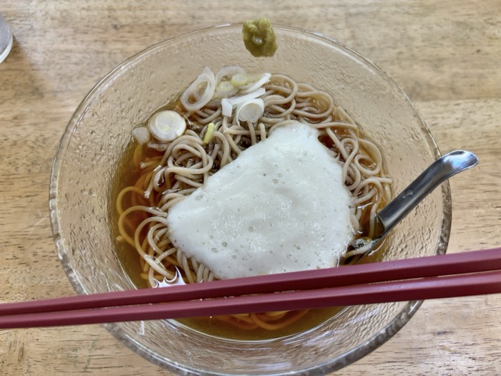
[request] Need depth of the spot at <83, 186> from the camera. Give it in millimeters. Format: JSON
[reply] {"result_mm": 319}
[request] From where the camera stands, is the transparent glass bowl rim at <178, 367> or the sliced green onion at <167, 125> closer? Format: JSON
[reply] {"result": "transparent glass bowl rim"}
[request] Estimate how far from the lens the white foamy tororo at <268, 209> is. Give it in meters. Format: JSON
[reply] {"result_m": 0.322}
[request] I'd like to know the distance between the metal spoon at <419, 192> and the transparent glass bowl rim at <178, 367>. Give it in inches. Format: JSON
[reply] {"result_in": 5.4}
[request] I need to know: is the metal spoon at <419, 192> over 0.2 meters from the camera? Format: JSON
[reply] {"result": true}
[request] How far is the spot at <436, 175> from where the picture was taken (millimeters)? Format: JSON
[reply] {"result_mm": 299}
